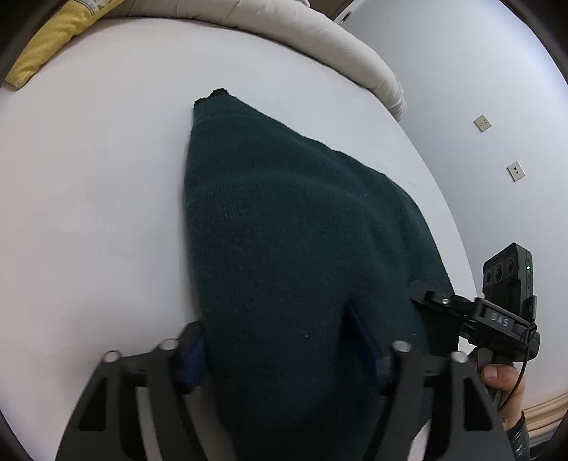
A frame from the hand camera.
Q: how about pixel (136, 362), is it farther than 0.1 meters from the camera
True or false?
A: false
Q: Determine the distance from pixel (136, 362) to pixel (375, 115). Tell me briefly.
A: As the crow flies, pixel (136, 362) to pixel (375, 115) is 0.595 meters.
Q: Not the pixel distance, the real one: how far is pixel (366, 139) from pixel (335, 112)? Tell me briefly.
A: The Euclidean distance from pixel (366, 139) to pixel (335, 112) measures 0.075 meters.
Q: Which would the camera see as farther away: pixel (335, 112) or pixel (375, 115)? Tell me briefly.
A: Of pixel (335, 112) and pixel (375, 115), the more remote from the camera is pixel (375, 115).
